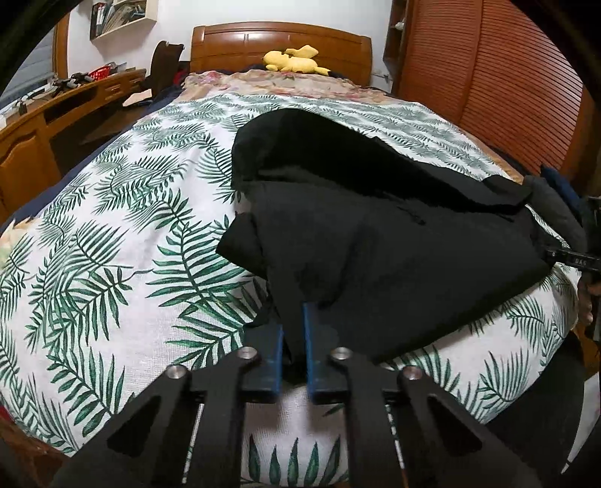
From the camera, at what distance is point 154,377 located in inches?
3.83

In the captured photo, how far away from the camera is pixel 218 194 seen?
0.25 meters

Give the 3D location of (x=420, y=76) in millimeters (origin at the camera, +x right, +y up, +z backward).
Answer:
(813, 1145, -1020)

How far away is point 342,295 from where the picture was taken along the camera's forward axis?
0.455ft

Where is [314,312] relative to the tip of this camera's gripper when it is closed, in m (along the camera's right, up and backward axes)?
(0.009, 0.007, 0.024)

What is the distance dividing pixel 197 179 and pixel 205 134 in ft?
0.63

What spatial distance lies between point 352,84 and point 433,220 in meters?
1.61

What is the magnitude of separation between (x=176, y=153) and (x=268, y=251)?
31.6 centimetres

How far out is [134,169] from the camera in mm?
292

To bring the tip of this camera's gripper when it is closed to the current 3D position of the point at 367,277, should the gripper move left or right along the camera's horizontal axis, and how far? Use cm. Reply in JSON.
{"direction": "right", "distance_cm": 4.6}

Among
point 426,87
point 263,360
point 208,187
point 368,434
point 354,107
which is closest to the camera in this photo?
point 368,434

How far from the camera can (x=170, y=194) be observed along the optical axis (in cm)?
23.5

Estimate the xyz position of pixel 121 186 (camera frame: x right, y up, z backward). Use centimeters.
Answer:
(-24.9, 9.5, -25.4)

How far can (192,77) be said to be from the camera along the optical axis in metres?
1.01

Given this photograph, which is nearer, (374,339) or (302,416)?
(302,416)

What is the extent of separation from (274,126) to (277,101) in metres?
0.62

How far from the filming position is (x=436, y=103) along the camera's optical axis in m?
0.97

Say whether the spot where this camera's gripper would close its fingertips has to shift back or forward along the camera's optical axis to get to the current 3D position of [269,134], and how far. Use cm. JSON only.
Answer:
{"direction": "forward", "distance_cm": 5.5}

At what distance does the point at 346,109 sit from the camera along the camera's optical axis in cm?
68.0

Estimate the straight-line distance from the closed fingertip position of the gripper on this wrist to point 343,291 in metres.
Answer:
0.03

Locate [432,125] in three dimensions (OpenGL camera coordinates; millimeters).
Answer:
(526, 486, -681)

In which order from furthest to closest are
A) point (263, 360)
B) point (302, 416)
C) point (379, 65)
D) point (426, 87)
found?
point (379, 65) > point (426, 87) > point (302, 416) > point (263, 360)

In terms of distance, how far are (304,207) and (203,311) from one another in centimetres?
9.2

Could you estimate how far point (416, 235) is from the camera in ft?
0.52

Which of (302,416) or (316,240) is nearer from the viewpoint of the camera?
(302,416)

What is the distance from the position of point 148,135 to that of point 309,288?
53.7cm

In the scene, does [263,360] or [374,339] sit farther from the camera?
[374,339]
